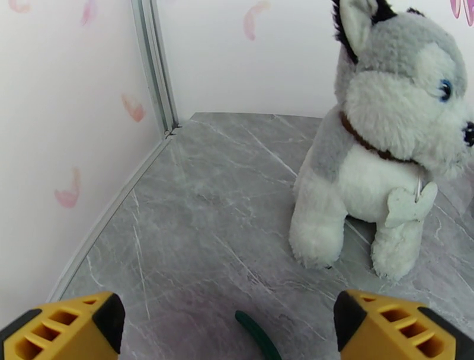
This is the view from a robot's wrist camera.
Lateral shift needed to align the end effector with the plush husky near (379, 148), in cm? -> 9.3 centimeters right
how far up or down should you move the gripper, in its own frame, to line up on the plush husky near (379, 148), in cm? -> 4.3 centimeters up
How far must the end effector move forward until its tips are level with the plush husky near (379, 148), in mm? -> 71 millimeters
